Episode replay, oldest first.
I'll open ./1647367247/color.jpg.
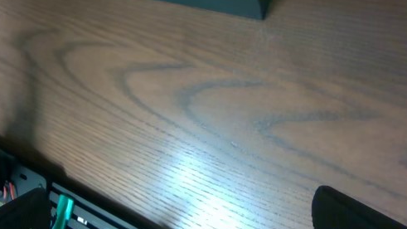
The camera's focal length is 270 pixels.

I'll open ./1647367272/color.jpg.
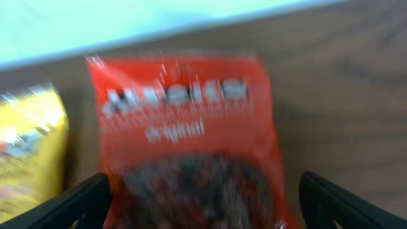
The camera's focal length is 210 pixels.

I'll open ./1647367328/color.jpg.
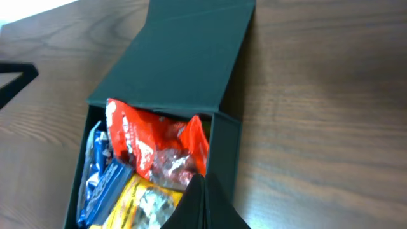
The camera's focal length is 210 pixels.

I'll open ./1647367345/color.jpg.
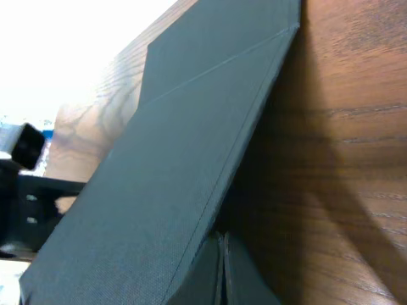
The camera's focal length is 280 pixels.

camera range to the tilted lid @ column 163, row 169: 16cm
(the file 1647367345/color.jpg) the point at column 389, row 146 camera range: 10cm
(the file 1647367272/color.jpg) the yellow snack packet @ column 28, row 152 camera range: 12cm
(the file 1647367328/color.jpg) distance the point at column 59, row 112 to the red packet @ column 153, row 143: 35cm
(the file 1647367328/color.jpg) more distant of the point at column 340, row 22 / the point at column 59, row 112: the point at column 59, row 112
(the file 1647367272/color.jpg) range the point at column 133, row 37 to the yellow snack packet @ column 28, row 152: 12cm
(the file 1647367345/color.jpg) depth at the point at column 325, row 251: 11cm
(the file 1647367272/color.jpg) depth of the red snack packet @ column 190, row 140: 11cm
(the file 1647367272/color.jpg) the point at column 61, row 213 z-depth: 6cm
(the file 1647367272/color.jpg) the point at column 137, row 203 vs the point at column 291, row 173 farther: the point at column 291, row 173
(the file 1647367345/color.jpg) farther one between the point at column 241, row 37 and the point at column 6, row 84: the point at column 6, row 84
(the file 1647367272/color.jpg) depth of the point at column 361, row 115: 15cm
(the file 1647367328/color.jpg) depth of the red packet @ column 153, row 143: 24cm
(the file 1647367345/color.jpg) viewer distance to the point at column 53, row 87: 86cm
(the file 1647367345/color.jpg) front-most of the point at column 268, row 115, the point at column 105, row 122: the point at column 268, row 115
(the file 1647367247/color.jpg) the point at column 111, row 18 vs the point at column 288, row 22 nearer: the point at column 288, row 22
